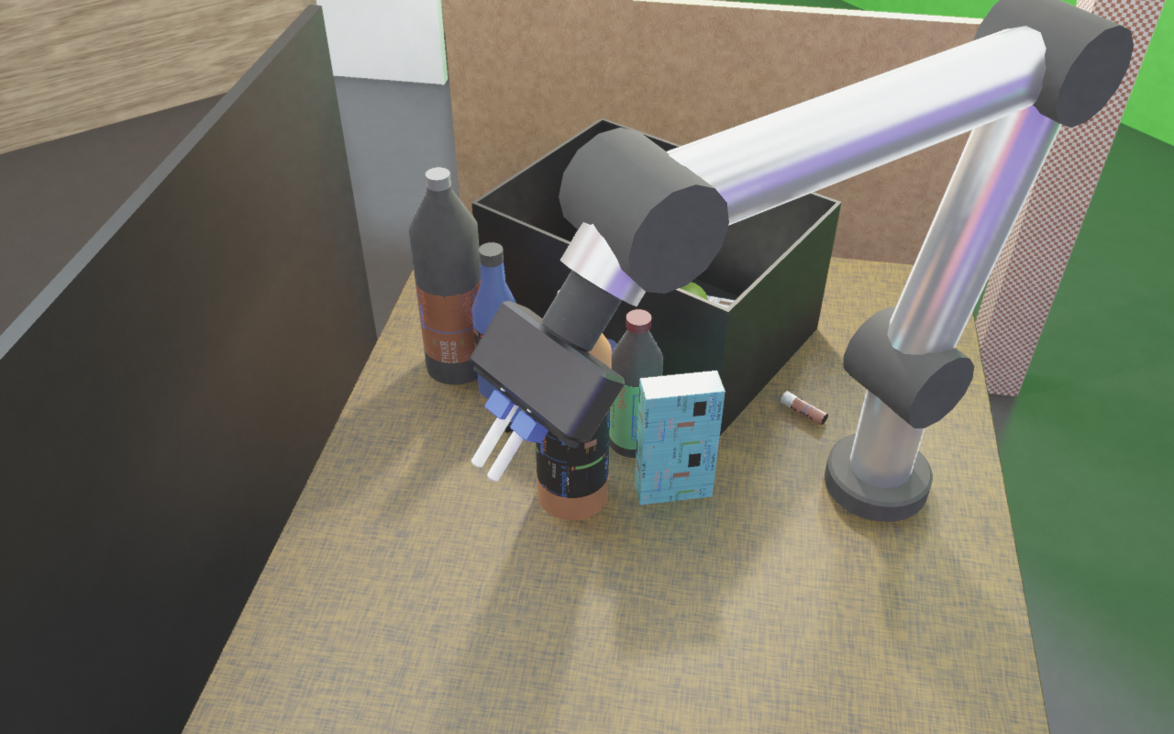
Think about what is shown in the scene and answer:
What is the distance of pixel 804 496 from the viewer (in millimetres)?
1303

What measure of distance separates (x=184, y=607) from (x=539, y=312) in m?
0.606

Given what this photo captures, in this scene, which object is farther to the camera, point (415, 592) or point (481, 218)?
point (481, 218)

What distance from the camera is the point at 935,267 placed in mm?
1091

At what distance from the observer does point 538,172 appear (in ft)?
4.924

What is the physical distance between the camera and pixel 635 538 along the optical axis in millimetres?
1252

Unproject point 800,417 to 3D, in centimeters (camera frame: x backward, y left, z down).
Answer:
(-141.2, -28.9, 6.8)

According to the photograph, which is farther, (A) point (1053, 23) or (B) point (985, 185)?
(B) point (985, 185)

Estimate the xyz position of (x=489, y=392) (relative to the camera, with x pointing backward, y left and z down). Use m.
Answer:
(-1.426, 0.134, 0.034)

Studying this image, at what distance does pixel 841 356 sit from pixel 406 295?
662 millimetres

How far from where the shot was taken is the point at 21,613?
1.023m

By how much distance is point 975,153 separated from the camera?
1.031 m

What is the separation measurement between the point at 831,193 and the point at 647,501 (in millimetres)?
782

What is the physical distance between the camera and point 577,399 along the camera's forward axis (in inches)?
32.91

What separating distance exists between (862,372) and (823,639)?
299 millimetres

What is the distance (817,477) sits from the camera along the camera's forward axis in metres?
1.328

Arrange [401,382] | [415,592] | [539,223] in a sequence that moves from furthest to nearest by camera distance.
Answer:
[539,223] → [401,382] → [415,592]

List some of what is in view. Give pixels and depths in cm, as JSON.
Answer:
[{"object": "bottle", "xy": [446, 279], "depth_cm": 133.9}]
